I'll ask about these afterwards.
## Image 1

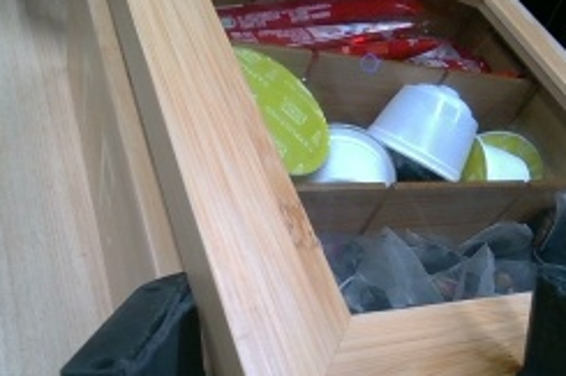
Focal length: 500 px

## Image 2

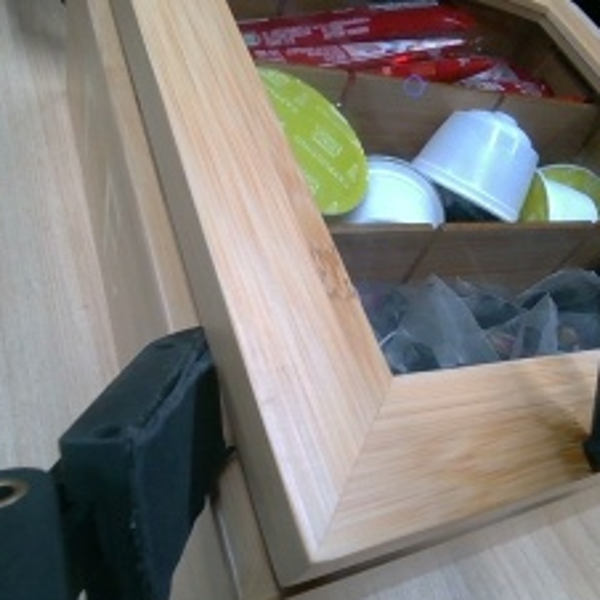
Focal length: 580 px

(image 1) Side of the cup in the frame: right.
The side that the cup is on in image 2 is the right.
